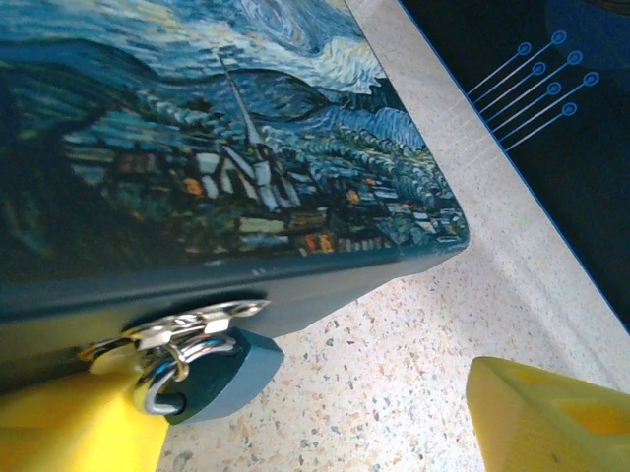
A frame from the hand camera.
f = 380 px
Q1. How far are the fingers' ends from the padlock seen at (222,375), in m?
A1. 0.024 metres

